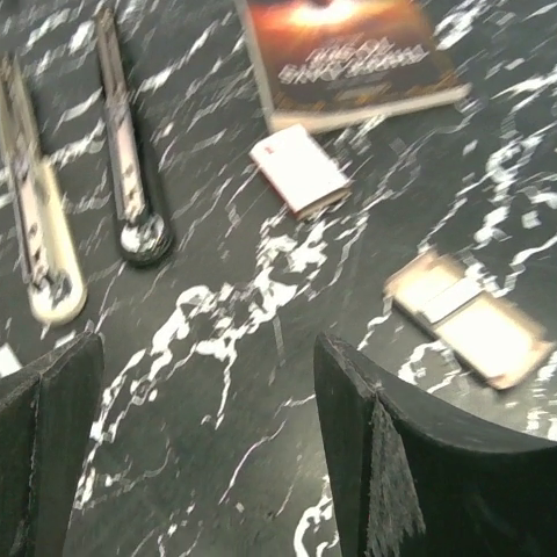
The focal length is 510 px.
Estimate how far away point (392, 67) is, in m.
0.39
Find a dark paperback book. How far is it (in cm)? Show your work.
Position in the image: (348, 60)
Edges: (253, 66), (453, 66)
Span in pixels = 453 - 253 = 200 px
Actual span ≈ 15.3 cm
Distance = focal length · actual span / span in pixels = 510 · 15.3 / 200 = 39.0 cm
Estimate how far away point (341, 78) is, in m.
0.39
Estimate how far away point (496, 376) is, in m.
0.26
